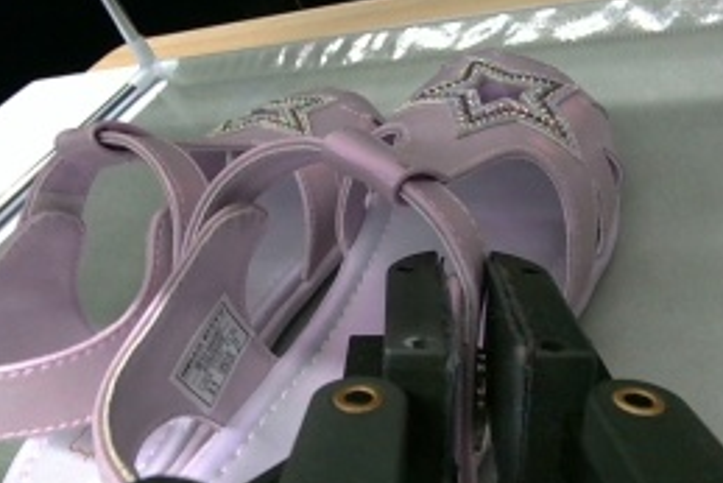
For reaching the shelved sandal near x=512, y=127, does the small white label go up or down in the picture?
Up.
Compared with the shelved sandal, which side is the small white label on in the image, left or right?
Left.
